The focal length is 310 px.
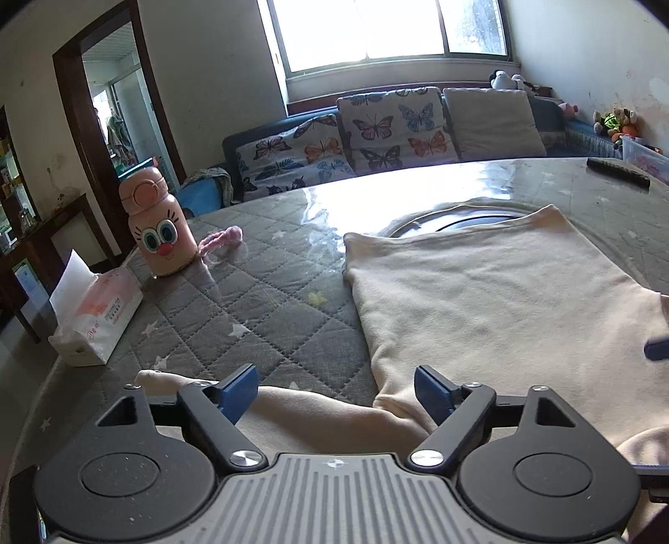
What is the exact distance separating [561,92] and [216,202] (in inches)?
101.76

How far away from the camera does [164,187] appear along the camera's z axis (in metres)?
0.36

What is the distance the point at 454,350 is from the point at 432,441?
0.16 m

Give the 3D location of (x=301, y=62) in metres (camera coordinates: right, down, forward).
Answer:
(-0.300, -1.914, 2.071)

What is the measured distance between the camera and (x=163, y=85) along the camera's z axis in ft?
4.81

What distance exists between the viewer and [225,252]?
411 millimetres

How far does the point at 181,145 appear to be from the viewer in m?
1.74

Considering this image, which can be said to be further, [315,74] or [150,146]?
[150,146]

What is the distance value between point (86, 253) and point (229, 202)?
179.9 centimetres

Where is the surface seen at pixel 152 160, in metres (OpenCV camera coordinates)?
(-2.173, -1.539, 2.935)

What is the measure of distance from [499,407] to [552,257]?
0.27 m

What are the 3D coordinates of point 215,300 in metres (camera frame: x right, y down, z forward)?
(-0.135, 0.011, 0.324)

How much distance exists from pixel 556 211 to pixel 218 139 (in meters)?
1.99

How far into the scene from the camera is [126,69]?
2.48 m

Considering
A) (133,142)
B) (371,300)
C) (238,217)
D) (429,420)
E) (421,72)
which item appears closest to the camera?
(429,420)

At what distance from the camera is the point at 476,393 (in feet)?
0.29

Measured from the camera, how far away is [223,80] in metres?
1.52

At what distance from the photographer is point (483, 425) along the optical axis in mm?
77

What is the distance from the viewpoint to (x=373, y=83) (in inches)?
82.03

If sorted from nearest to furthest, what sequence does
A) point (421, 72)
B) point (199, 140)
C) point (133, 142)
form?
point (199, 140) → point (421, 72) → point (133, 142)

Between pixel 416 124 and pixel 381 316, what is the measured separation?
1659mm

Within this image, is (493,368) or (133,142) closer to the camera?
(493,368)

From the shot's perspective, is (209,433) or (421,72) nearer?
(209,433)
